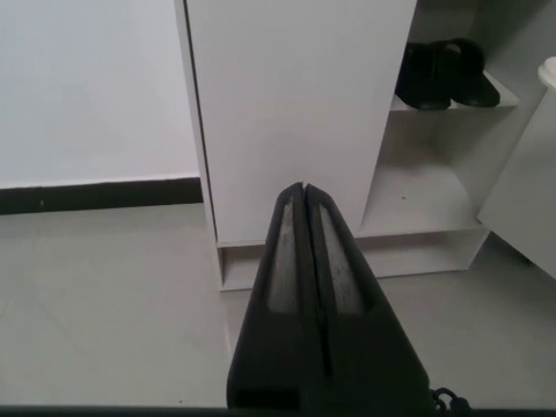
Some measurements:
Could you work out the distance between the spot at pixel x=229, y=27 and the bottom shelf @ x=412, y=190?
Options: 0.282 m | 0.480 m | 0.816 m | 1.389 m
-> 0.480 m
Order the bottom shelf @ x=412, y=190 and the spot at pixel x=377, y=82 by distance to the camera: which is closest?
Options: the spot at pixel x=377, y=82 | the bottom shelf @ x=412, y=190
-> the spot at pixel x=377, y=82
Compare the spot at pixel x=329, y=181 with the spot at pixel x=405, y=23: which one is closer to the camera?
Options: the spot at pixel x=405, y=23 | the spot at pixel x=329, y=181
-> the spot at pixel x=405, y=23
